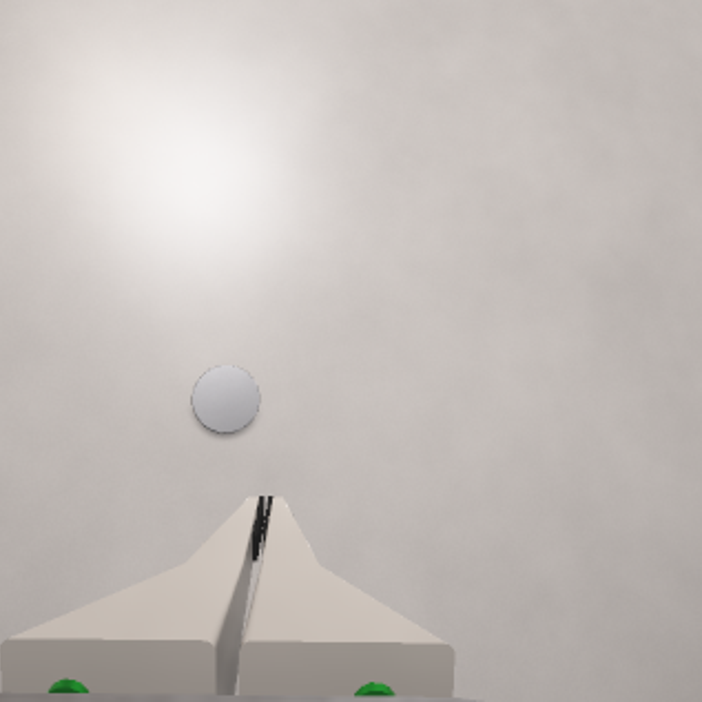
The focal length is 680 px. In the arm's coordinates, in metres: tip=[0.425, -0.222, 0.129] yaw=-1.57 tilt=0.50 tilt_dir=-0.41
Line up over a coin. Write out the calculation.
Coin: at (224, 399)
Where the gripper would land: (231, 503)
Gap right in the picture ≈ -0.004 m
Gap up in the picture ≈ 0.032 m
Picture right, in the arm's axes = (cos(yaw), sin(yaw)) = (cos(-1.57), sin(-1.57)) = (0.001, -1.000)
Picture up, in the arm's axes = (-sin(yaw), cos(yaw)) = (1.000, 0.001)
Move = gap right × picture right + gap up × picture up = -0.004 × (0.001, -1.000) + 0.032 × (1.000, 0.001) = (0.032, 0.004) m
Target = tip + move = (0.425, -0.222) + (0.032, 0.004) = (0.457, -0.218) m
Length of the move = √(0.032² + 0.004²) = 0.032 m
Lined up to begin with (within 0.02 m)? 0.032 ≥ 0.02, so no
